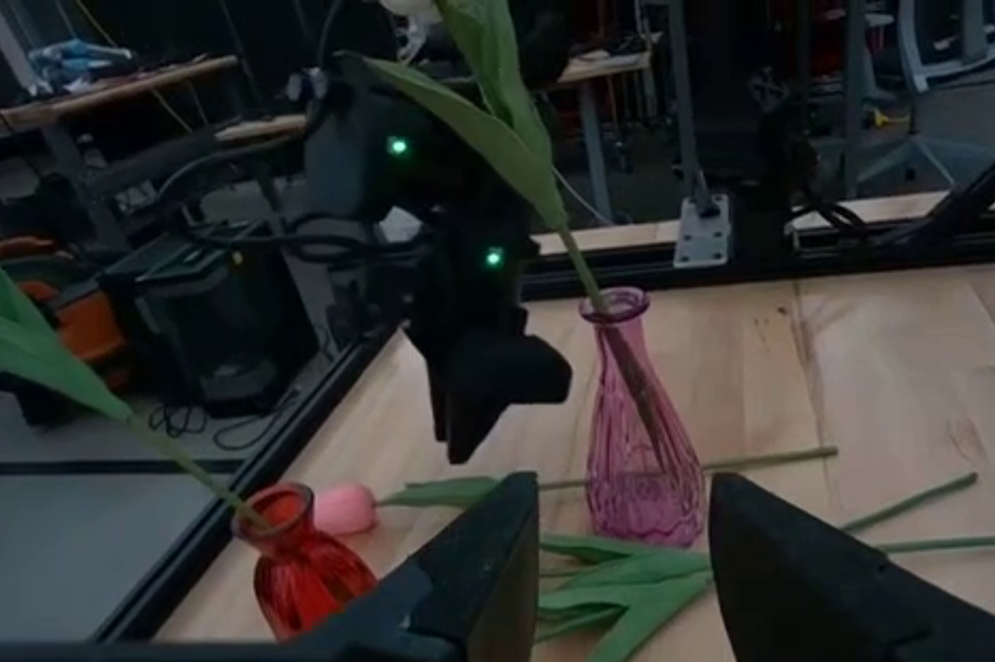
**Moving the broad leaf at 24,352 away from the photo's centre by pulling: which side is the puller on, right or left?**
Left

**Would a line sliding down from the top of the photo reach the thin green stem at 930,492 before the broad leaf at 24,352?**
No

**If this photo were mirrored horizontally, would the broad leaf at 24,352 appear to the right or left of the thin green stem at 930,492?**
Right

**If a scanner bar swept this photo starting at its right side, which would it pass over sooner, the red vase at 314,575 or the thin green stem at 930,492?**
The thin green stem

